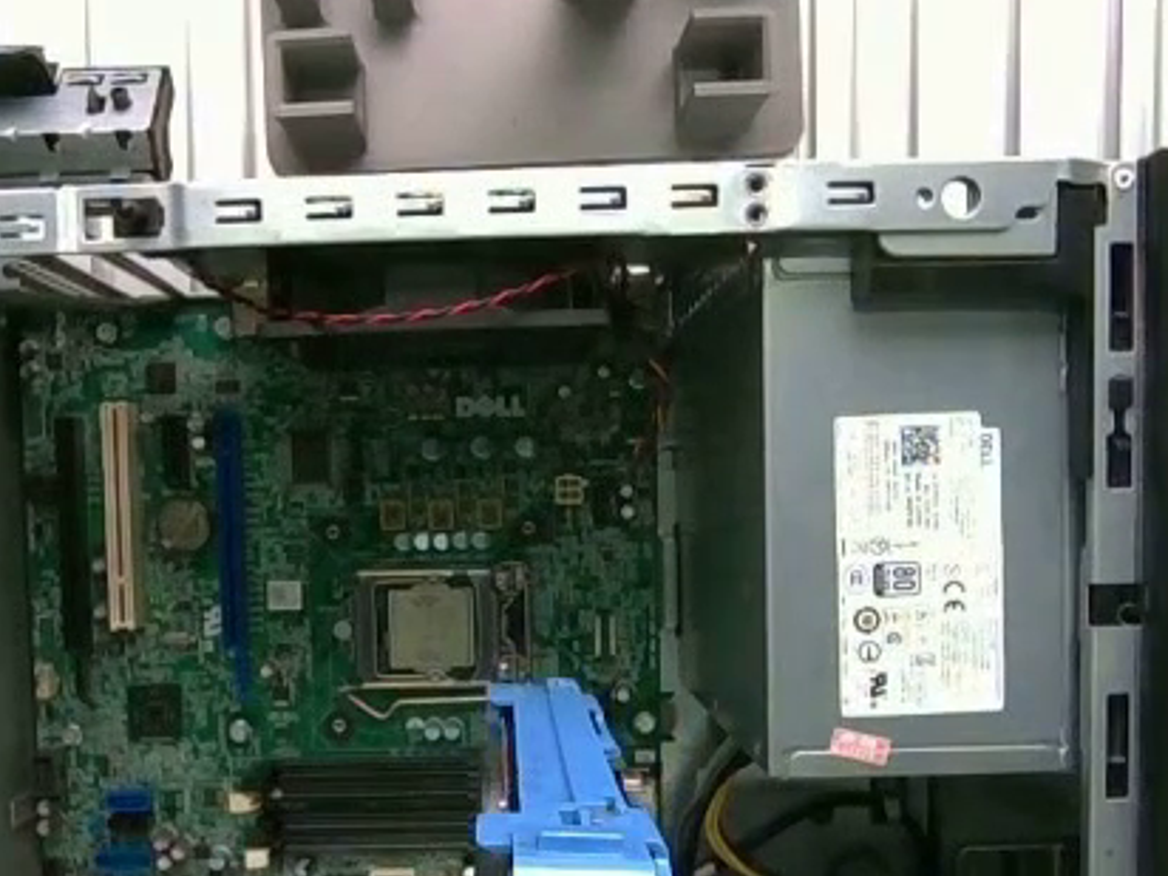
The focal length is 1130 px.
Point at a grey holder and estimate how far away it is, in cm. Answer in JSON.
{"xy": [531, 9], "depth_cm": 42.7}
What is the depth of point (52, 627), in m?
0.433
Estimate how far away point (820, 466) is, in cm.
28.6
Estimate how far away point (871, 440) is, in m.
0.285
